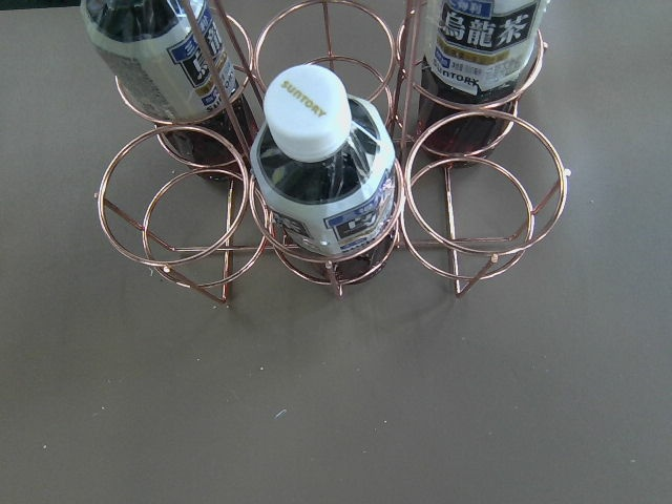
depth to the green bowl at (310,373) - not in the image
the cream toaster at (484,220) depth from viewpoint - not in this picture
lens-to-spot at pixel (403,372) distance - 35 cm
